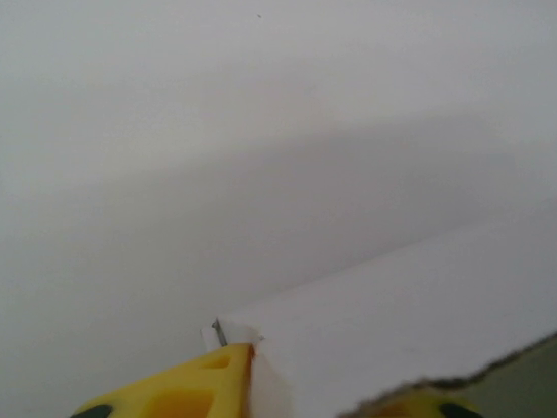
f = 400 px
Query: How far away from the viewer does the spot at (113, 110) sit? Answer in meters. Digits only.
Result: 0.234
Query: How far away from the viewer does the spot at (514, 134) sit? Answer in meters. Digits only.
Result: 0.282
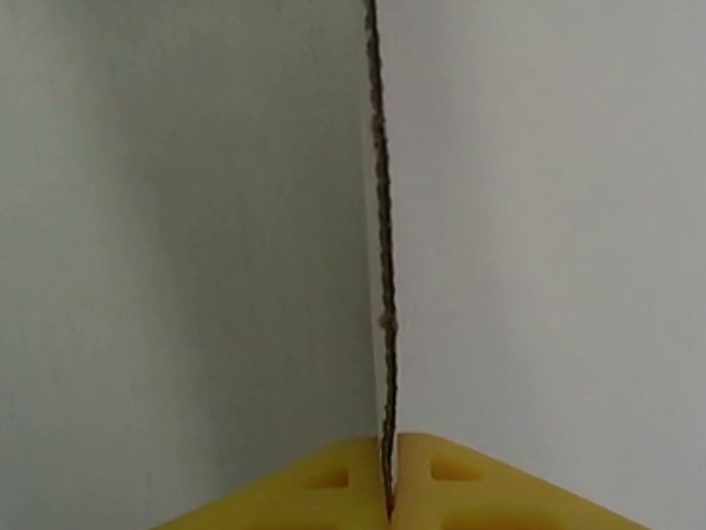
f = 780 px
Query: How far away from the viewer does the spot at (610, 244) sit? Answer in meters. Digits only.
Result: 0.281
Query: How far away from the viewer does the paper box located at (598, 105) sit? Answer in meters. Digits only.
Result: 0.276
